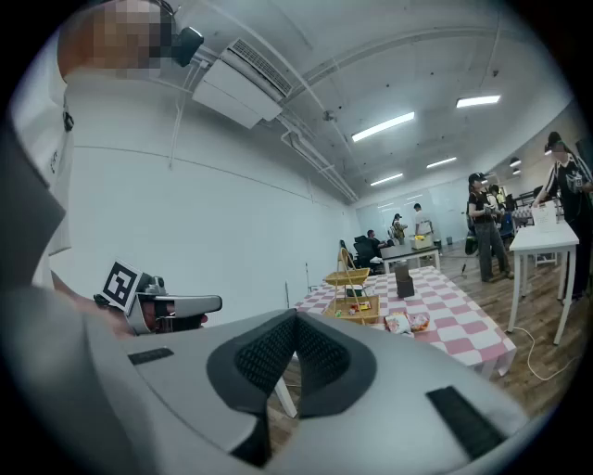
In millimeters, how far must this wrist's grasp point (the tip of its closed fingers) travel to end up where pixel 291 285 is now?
1800

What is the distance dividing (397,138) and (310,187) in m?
3.055

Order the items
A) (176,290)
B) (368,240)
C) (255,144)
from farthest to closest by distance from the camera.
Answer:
1. (368,240)
2. (255,144)
3. (176,290)

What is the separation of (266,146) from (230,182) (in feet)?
3.742

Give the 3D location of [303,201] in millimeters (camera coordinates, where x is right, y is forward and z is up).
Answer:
(148, 2586, 656)

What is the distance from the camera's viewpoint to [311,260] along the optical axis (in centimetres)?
235.1

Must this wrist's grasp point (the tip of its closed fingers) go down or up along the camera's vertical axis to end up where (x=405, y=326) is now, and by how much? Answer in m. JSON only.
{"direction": "down", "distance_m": 0.266}

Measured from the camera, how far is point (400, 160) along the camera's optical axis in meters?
4.019

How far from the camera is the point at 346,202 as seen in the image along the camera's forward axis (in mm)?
5347

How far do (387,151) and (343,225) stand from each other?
2879 mm

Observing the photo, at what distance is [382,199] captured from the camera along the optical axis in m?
4.788

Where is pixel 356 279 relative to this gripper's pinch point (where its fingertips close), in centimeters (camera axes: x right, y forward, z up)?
(25.2, 41.8, -12.1)

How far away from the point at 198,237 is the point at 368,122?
3.880m

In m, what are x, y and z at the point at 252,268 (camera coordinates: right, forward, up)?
(-0.446, 1.392, -0.331)

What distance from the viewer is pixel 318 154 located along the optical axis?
2.297m

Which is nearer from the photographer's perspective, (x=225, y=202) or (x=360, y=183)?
(x=225, y=202)

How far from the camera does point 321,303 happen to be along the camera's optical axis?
2.788ft

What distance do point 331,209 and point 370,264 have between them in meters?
1.764

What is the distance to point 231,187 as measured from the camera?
1.383 metres

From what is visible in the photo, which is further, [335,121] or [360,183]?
[360,183]

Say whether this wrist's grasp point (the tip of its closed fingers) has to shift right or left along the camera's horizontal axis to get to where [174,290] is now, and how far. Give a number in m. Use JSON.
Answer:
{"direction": "left", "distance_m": 0.868}

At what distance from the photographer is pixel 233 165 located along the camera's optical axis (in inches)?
57.34

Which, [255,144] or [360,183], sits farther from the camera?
[360,183]

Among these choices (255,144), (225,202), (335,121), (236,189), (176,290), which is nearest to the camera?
(176,290)

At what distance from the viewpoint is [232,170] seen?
142.5 cm

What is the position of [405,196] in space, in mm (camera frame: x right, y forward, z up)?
(3953, 4173, 1454)

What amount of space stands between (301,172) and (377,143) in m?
2.592
